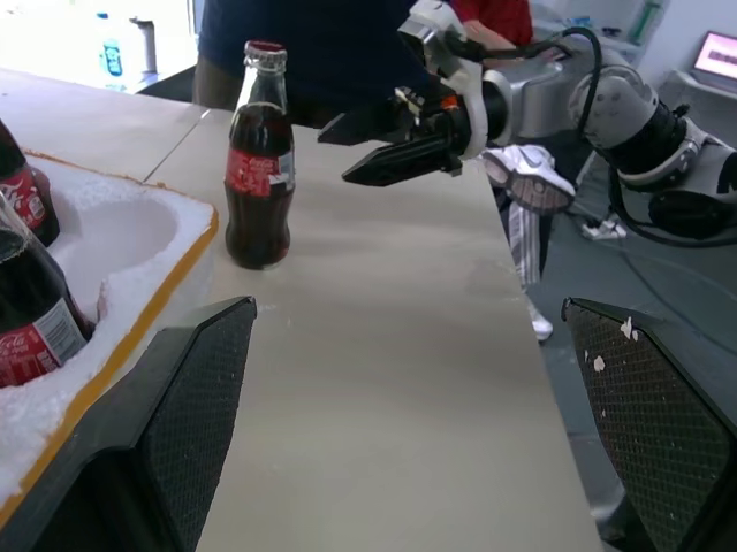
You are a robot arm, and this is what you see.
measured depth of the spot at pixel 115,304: 21 cm.
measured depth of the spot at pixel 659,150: 37 cm.
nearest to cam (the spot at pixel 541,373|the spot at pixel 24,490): The spot at pixel 24,490.
